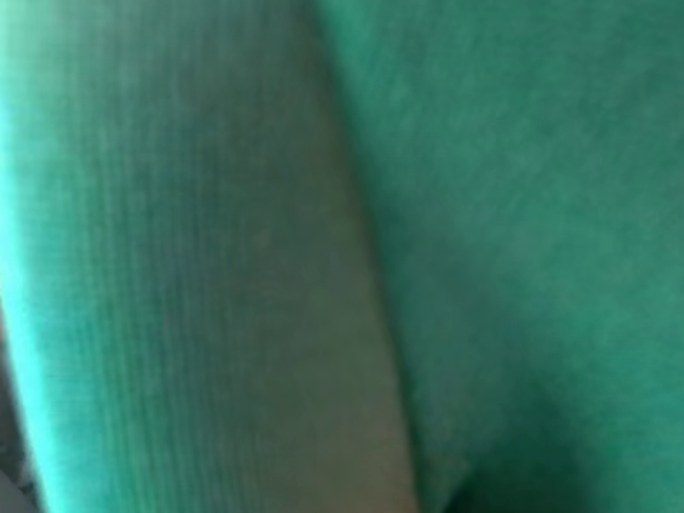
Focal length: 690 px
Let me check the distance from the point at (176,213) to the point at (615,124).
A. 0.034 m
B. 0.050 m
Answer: A.
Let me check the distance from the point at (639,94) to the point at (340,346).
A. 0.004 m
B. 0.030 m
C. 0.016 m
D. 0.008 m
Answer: B.
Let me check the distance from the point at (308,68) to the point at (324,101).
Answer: 0.003 m
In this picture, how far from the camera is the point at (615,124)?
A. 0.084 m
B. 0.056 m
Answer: B.
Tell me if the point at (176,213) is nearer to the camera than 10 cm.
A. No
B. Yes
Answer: B.
